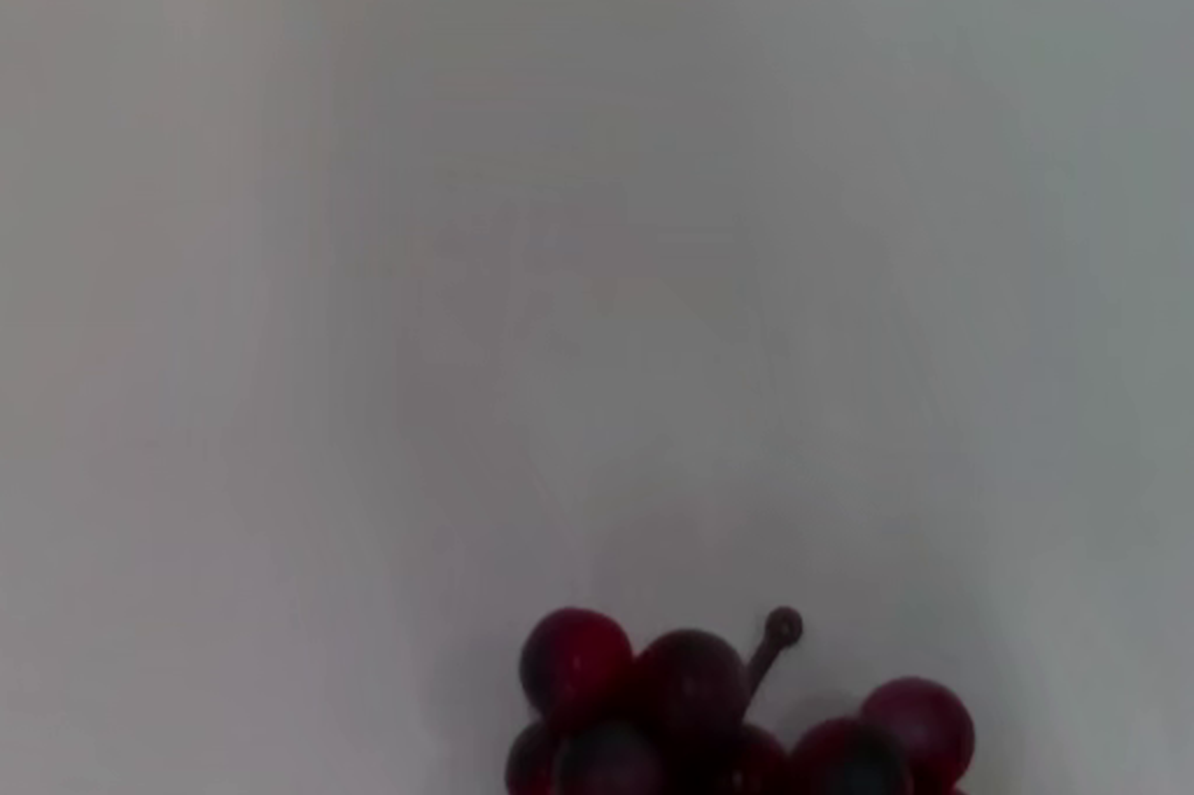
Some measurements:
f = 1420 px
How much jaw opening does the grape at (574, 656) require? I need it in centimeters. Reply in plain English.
The true width of the grape at (574, 656) is 1.7 cm.
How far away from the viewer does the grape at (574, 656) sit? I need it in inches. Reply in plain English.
In this image, the depth of the grape at (574, 656) is roughly 8.5 in.
